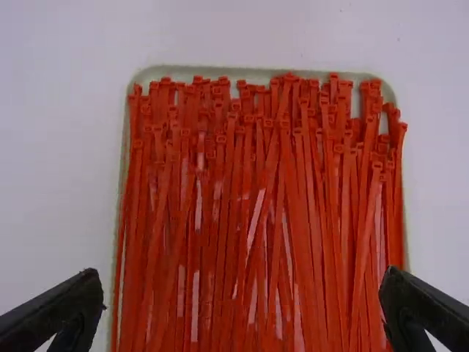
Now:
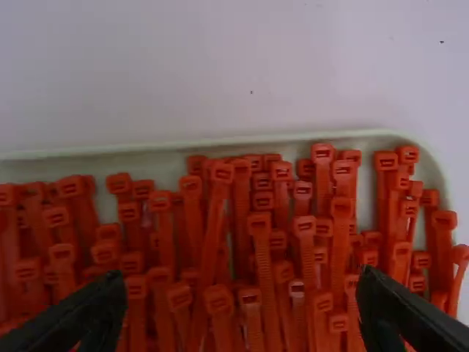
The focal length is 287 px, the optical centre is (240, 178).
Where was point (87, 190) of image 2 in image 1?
[229, 82]
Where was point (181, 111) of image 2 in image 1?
[270, 58]
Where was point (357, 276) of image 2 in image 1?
[348, 130]
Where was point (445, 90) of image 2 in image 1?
[400, 61]
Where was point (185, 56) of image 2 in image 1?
[273, 36]
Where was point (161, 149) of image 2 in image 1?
[262, 69]
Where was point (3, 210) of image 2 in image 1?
[196, 85]
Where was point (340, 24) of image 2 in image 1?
[346, 27]
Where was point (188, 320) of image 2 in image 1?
[269, 136]
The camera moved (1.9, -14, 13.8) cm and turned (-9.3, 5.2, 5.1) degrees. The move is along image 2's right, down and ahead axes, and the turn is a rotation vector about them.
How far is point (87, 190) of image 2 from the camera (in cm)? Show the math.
Same point in image 1: (229, 82)
Lens distortion: small
Corrected for the turn = (229, 82) rotated by (9.3, -5.2, -5.1) degrees = (190, 28)
Shift in y = 28 - 190 = -162 px
Pixels from centre = 28 - 178 = -150 px
Depth = (focal length × move down - pixels from centre × move ahead) / shift = (287 × (-14) - (-150) × 13.8) / (-162) = (-4018 - (-2070)) / (-162) = -1948 / (-162) = 12.0 cm
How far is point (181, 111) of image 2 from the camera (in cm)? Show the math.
Same point in image 1: (270, 58)
Lens distortion: small
Corrected for the turn = (270, 58) rotated by (9.3, -5.2, -5.1) degrees = (231, -2)
Shift in y = -2 - 111 = -113 px
Pixels from centre = -2 - 178 = -180 px
Depth = (focal length × move down - pixels from centre × move ahead) / shift = (287 × (-14) - (-180) × 13.8) / (-113) = (-4018 - (-2484)) / (-113) = -1534 / (-113) = 13.6 cm
